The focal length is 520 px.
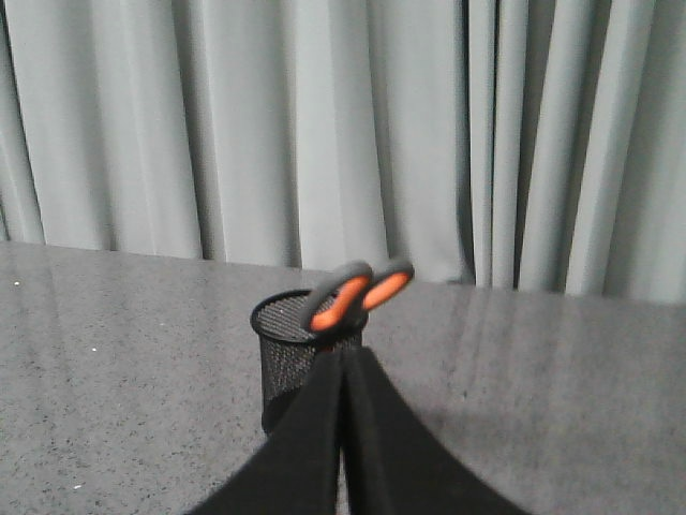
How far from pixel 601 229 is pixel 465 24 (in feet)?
0.99

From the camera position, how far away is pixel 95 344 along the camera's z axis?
1.795 feet

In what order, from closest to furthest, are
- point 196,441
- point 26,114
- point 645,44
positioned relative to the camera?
point 196,441 → point 645,44 → point 26,114

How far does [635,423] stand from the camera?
1.403ft

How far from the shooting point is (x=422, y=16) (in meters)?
0.65

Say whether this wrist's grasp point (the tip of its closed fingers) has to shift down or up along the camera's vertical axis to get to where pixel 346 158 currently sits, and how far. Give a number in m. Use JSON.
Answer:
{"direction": "up", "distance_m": 0.145}

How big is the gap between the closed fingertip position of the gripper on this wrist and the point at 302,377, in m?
0.27

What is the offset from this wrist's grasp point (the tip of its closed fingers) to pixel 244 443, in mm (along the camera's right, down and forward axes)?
(-79, 119, 286)

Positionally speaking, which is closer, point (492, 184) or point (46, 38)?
point (492, 184)

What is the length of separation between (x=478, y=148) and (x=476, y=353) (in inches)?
10.47

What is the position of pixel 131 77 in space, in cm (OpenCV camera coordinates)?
(-28.6, -22.3, 70.0)

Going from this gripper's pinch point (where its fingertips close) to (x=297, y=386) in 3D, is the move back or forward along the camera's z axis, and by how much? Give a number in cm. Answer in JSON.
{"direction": "forward", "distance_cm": 26.1}

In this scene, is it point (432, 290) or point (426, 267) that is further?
point (426, 267)

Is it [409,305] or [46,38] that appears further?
[46,38]

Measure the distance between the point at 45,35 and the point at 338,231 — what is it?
19.05 inches

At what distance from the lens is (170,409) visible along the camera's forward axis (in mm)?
445

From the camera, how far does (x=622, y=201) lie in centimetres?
66.1

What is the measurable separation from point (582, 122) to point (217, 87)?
0.46 metres

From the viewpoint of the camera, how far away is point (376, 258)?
728mm

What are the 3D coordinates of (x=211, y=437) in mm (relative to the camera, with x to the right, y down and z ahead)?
(-105, 148, 411)

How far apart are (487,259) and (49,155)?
0.66 m

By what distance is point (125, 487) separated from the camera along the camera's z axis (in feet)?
1.19

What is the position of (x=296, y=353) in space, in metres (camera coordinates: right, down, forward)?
(-0.035, 0.074, 0.363)

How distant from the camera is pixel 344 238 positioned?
2.351ft

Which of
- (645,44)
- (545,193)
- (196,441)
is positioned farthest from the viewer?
(545,193)

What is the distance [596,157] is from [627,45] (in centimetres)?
12.6

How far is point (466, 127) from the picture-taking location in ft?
2.21
